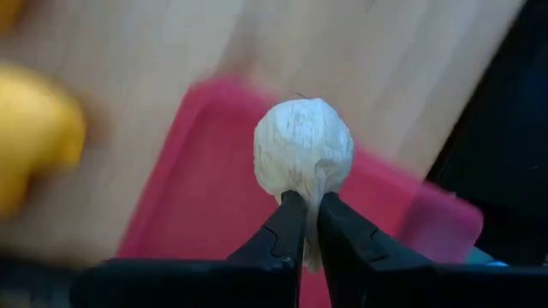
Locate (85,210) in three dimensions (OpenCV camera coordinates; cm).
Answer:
(-15.2, 4.2, 21.8)

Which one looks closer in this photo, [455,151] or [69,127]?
[69,127]

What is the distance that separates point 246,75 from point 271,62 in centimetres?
2.3

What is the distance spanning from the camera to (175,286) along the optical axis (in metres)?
0.037

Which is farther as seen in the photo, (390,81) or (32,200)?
(390,81)

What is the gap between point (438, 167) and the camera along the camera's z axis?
0.293 metres

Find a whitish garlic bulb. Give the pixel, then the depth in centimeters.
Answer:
(304, 147), 10.4 centimeters

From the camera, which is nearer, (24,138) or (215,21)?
(24,138)

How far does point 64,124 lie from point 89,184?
2.13 inches

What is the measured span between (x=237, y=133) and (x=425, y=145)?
0.195 metres

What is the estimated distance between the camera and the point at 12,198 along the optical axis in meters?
0.188

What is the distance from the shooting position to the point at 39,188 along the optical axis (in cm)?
20.5

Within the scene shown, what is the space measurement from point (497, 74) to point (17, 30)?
0.400 meters

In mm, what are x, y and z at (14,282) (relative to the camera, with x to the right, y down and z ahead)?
(-197, 95, 208)

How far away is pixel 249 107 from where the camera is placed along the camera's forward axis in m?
0.228

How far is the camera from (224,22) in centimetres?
20.7

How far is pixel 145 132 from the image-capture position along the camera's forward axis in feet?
0.701

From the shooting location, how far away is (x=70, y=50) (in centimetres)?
18.7
